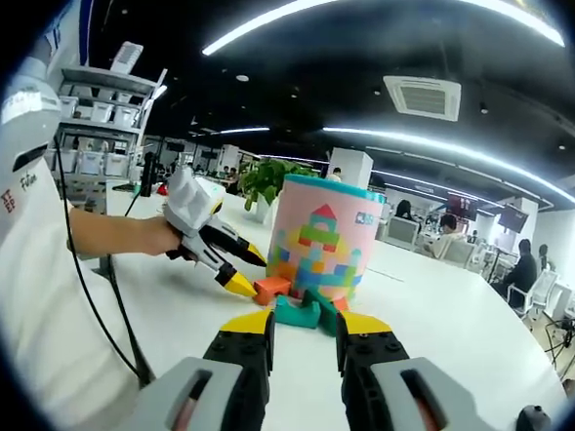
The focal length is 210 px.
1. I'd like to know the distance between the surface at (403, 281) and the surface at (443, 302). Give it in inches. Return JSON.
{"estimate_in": 5.8}
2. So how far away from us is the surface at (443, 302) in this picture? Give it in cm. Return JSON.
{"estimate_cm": 37.0}
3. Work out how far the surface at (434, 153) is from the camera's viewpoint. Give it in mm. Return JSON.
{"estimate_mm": 3789}
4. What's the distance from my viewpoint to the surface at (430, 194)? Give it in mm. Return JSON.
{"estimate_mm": 4671}
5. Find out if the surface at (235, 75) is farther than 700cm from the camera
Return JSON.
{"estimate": false}
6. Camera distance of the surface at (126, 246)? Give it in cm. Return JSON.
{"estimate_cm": 22.6}
